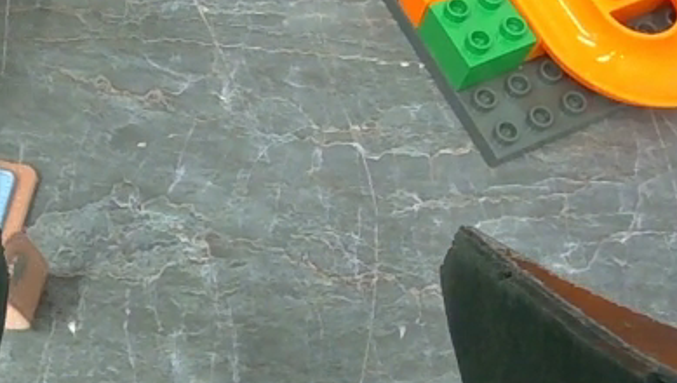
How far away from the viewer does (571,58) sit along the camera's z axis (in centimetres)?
30.8

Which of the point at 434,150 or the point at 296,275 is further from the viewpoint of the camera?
the point at 434,150

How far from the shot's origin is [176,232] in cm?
27.9

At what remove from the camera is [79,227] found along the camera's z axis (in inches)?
10.80

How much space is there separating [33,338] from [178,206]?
0.071m

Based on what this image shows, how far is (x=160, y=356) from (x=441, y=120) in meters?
0.145

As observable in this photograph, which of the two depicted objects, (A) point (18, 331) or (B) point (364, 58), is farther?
(B) point (364, 58)

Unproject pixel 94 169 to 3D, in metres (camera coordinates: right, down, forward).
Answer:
(-0.095, -0.008, 0.284)

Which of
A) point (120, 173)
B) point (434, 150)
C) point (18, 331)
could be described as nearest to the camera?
point (18, 331)

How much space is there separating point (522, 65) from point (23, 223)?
20.8cm

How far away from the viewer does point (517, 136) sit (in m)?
0.302

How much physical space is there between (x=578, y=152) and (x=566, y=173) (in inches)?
0.44

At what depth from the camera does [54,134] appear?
0.287 meters

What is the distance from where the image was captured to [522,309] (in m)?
0.114

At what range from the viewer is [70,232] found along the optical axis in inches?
10.75

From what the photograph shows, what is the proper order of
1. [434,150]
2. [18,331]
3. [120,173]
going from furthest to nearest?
[434,150]
[120,173]
[18,331]

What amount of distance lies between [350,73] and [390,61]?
18 millimetres

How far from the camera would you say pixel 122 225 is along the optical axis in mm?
277

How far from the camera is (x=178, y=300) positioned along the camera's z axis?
270 mm

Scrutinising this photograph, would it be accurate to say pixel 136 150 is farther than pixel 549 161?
No

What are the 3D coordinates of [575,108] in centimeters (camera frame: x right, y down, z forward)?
(9.2, -3.3, 31.0)

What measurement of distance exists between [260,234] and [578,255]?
121 mm

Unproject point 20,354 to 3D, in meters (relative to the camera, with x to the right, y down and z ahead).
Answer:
(-0.112, 0.058, 0.254)
